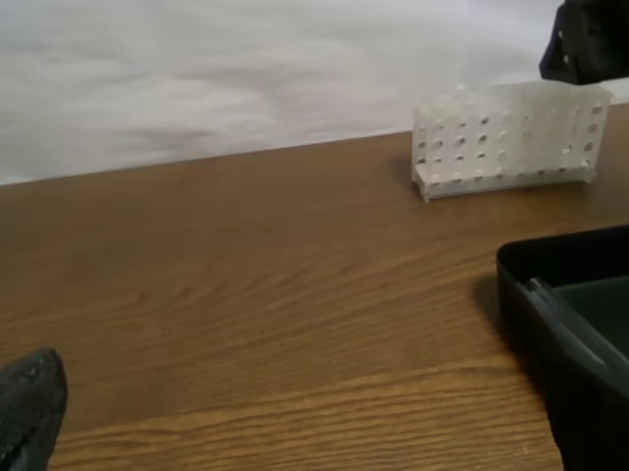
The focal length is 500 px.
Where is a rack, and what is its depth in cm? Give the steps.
Pixel: (513, 144)
Endpoints: (410, 148), (603, 126)
Apparent size = √((603 - 410)² + (148 - 126)²) = 194 px
Real size ≈ 18.6 cm
Distance = focal length × real size / apparent size = 500 × 18.6 / 194 = 47.9 cm
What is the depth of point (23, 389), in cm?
8.5
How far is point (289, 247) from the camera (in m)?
0.447
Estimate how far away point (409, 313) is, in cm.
36.1
